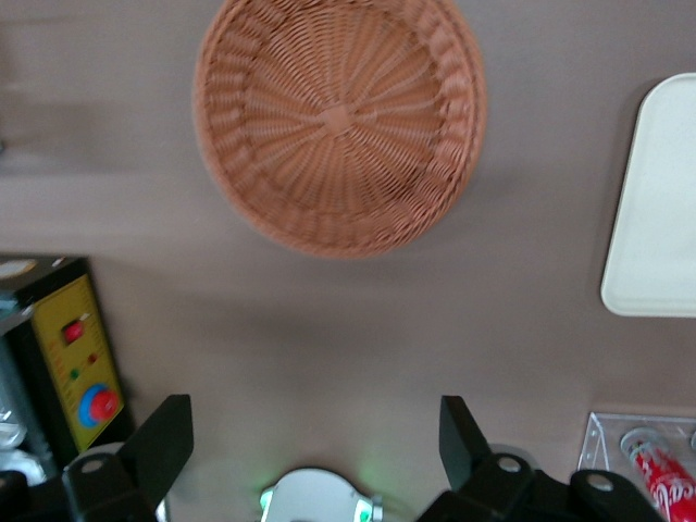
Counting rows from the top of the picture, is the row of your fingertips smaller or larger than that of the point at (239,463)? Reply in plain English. The row number is smaller for the fingertips.
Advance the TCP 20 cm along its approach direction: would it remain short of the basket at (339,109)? yes
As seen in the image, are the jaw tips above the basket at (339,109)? No.
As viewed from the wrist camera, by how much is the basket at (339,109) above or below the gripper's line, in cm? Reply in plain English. Roughly 17.1 cm up.
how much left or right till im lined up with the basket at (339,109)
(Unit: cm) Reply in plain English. Around 0.2 cm right.
